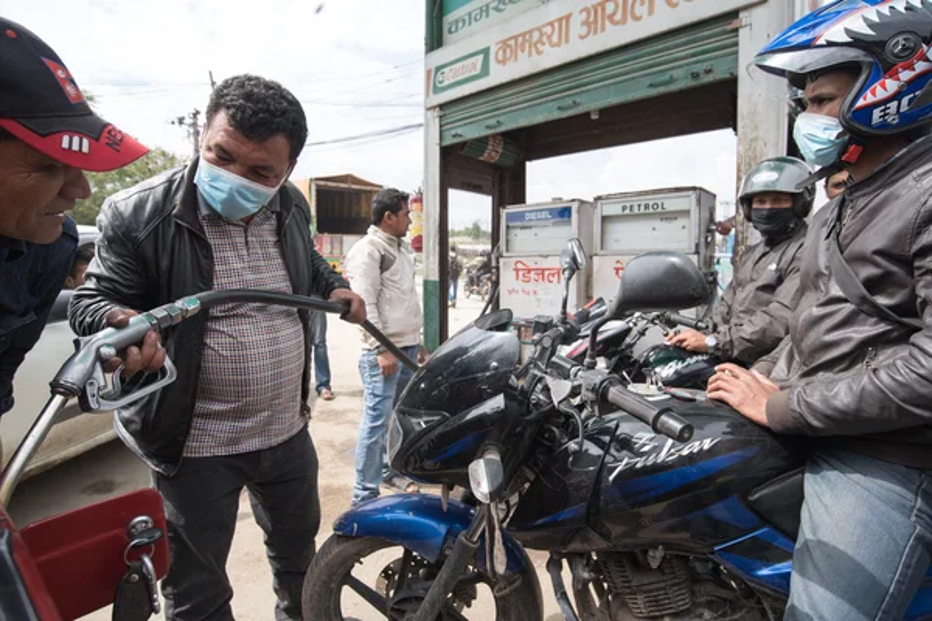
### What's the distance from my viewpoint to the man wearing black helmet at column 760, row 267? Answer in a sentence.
From the viewpoint of this photo, the man wearing black helmet at column 760, row 267 is 2.25 meters away.

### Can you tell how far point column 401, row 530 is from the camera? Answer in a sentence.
Point column 401, row 530 has a depth from the camera of 1.36 meters.

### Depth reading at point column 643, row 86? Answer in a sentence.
Measured from the camera, point column 643, row 86 is 2.89 meters away.

